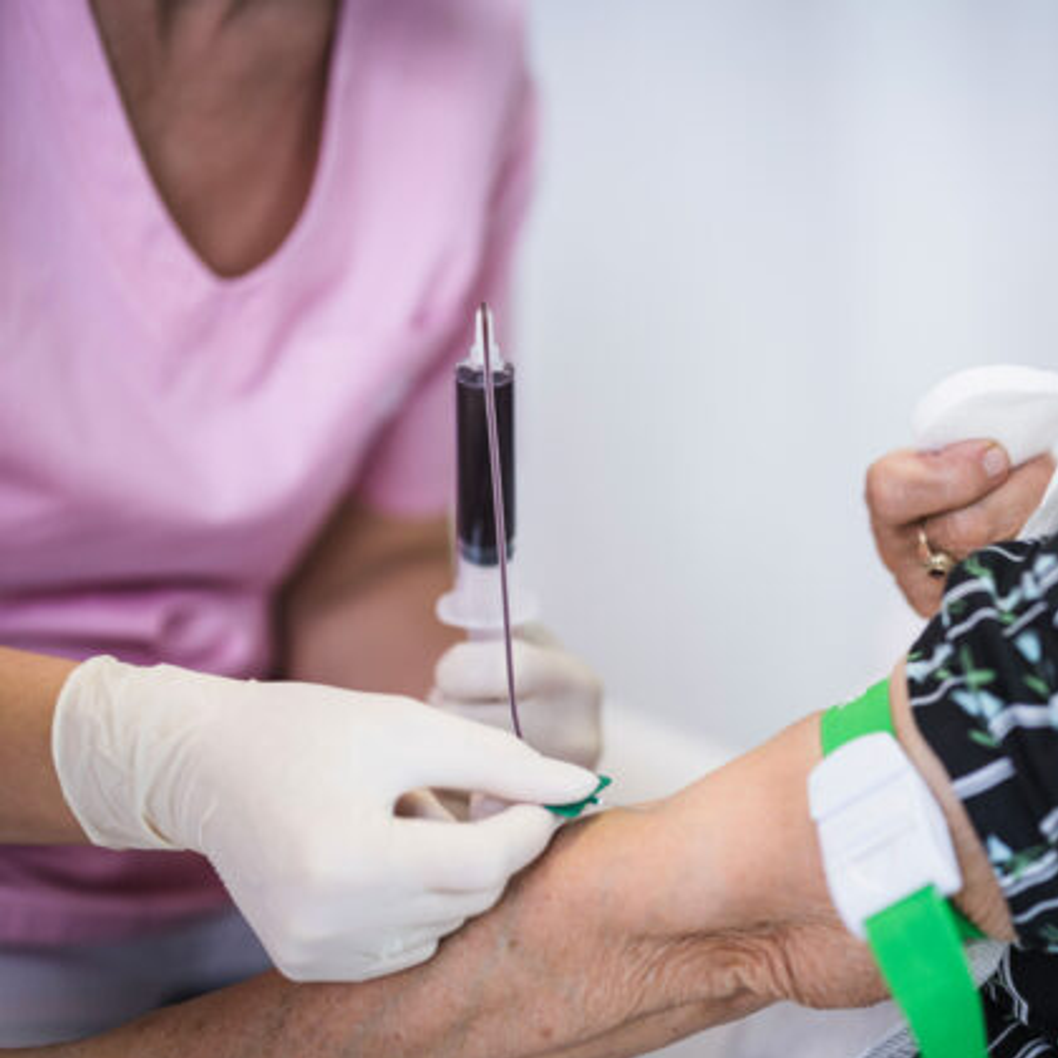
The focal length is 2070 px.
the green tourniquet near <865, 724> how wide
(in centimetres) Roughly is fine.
2
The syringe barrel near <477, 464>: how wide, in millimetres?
18
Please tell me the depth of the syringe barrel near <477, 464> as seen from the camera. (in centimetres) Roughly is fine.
66
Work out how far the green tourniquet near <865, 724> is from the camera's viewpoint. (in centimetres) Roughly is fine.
59
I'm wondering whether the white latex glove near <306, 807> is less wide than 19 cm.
Yes.
